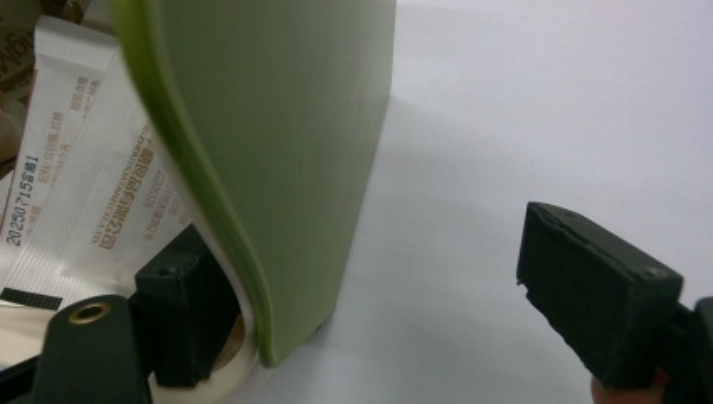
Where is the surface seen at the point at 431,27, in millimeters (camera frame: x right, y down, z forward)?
(48, -109, 226)

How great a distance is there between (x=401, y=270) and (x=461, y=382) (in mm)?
44

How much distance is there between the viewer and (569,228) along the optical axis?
78 millimetres

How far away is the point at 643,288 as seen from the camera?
61 millimetres

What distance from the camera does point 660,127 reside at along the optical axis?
17.7 centimetres

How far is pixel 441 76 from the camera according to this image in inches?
7.95

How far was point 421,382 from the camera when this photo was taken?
0.403 feet

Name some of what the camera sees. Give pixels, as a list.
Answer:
- sachets (79, 189)

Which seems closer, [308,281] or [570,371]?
[308,281]

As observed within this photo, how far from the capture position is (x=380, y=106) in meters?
0.168

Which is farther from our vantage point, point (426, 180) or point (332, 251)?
point (426, 180)

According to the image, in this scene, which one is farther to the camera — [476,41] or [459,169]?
[476,41]

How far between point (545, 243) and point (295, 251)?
57 millimetres

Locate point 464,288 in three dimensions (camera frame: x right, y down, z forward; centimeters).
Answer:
(4.2, 3.3, 13.9)

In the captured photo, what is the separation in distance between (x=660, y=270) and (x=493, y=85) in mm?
156

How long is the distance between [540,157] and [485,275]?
6.8cm

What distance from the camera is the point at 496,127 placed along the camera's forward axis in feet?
0.595

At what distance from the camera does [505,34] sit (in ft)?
0.722
